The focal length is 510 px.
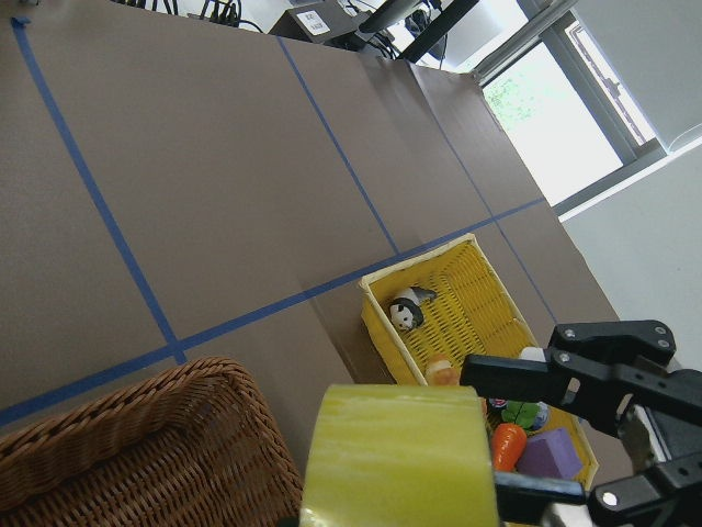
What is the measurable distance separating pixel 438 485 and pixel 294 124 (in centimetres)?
65.3

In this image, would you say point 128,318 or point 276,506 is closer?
point 276,506

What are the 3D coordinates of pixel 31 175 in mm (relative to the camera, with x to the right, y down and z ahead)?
(-268, -76, 426)

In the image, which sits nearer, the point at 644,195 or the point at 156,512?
the point at 156,512

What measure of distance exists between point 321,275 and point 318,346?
0.096 meters

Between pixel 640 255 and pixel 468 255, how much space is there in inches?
61.46

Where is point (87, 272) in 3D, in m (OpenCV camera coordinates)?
(-0.218, 0.006, 0.421)

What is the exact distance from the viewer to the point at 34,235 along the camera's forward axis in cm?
40.6

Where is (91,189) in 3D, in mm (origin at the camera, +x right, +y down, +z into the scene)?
(-234, -69, 459)

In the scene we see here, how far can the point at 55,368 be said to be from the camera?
1.223 feet

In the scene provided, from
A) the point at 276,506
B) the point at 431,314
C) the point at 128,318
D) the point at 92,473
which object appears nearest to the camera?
the point at 92,473

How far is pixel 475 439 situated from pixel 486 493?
1.5 cm

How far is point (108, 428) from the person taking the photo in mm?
329

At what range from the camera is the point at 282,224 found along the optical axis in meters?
0.611

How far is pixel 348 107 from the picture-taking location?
85.5 cm

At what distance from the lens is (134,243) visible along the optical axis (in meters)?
0.463

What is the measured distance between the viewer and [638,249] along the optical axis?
6.575ft

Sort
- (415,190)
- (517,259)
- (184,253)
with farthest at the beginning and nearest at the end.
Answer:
(517,259), (415,190), (184,253)

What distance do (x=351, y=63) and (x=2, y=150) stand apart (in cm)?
66.0

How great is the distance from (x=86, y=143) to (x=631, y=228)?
80.77 inches

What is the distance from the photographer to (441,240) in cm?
86.5

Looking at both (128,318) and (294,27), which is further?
(294,27)

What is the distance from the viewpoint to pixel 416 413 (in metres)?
0.156
